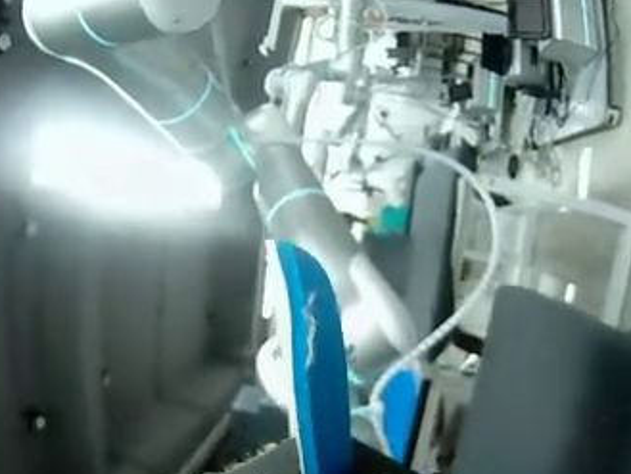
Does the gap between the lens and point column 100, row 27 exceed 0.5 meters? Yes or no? No
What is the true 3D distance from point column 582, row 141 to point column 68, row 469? 4.45 meters
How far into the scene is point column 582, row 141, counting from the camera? 1.60 meters
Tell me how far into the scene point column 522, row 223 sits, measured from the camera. 2.33 meters
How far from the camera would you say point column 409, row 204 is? 2.74 meters
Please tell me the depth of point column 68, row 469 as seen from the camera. 2.70 meters
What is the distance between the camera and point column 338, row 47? 1.62 meters
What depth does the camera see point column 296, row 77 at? 1.31 meters
